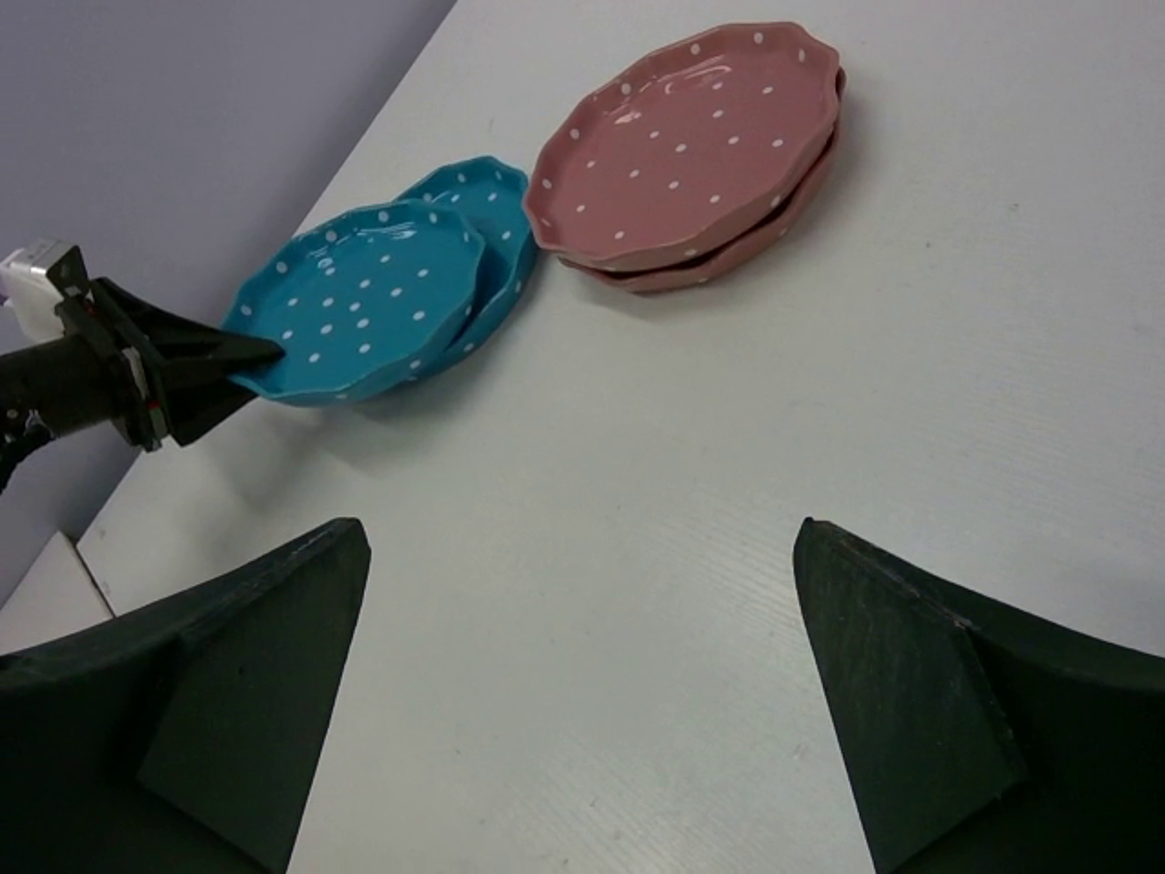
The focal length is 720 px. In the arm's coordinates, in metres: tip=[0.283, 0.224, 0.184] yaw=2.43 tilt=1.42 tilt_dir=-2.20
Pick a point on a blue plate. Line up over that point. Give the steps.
Blue plate: pixel (366, 299)
Spot straight below the gripper: (808, 692)
Error right in the picture ≈ -0.261 m
Error up in the picture ≈ 0.294 m
Picture right, in the arm's axes = (cos(yaw), sin(yaw)) = (cos(2.43), sin(2.43)) = (-0.757, 0.653)
Picture up, in the arm's axes = (-sin(yaw), cos(yaw)) = (-0.653, -0.757)
Move = error right × picture right + error up × picture up = -0.261 × (-0.757, 0.653) + 0.294 × (-0.653, -0.757) = (0.006, -0.393) m
Goal = tip + move = (0.283, 0.224) + (0.006, -0.393) = (0.289, -0.169) m
Distance to move = √(0.006² + (-0.393)²) = 0.393 m
Lined up before the move (within 0.02 m)? 0.393 ≥ 0.02, so no
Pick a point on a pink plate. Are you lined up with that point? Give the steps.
Pink plate: pixel (688, 146)
Spot straight below the gripper: (808, 692)
Error right in the picture ≈ -0.011 m
Error up in the picture ≈ 0.306 m
Picture right, in the arm's axes = (cos(yaw), sin(yaw)) = (cos(2.43), sin(2.43)) = (-0.757, 0.653)
Picture up, in the arm's axes = (-sin(yaw), cos(yaw)) = (-0.653, -0.757)
Move = error right × picture right + error up × picture up = -0.011 × (-0.757, 0.653) + 0.306 × (-0.653, -0.757) = (-0.191, -0.239) m
Goal = tip + move = (0.283, 0.224) + (-0.191, -0.239) = (0.092, -0.015) m
Distance to move = √((-0.191)² + (-0.239)²) = 0.306 m
Lined up (within 0.02 m)? 0.306 ≥ 0.02, so no
